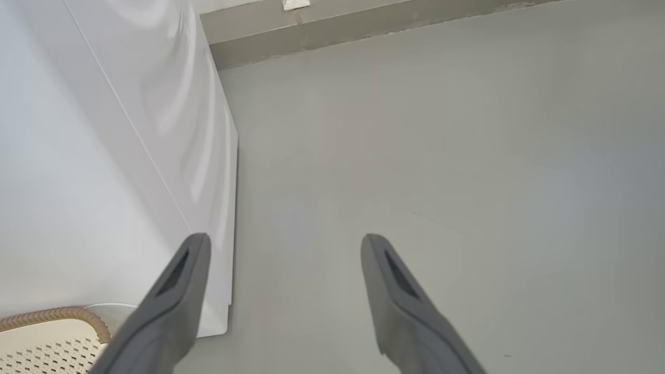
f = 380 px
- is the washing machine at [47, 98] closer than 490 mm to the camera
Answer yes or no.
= yes
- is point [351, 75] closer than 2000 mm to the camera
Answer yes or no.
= yes
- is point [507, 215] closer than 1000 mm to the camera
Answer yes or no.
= yes
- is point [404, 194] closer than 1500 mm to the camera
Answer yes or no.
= yes
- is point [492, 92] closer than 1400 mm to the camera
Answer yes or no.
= yes
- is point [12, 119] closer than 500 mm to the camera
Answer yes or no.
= yes
